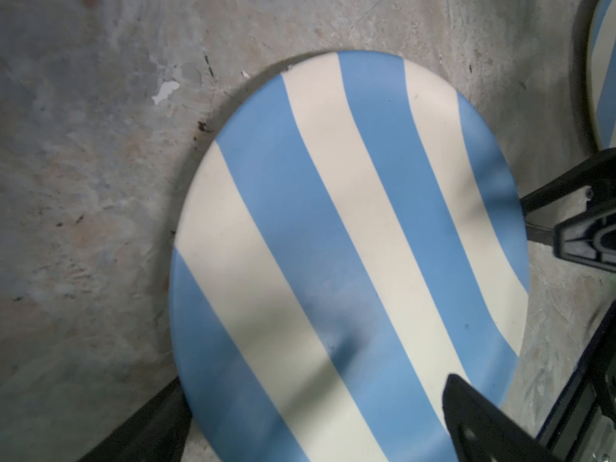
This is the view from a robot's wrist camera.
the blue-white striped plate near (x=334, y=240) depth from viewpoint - 11.7 centimetres.
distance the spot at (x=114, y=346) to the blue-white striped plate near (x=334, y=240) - 8.8 centimetres.
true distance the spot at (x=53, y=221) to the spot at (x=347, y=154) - 10.9 centimetres.
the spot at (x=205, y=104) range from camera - 10.5 centimetres.
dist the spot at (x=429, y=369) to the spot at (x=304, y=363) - 7.4 centimetres.
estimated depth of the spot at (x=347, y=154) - 12.1 centimetres.
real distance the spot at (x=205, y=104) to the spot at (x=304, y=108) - 3.9 centimetres.
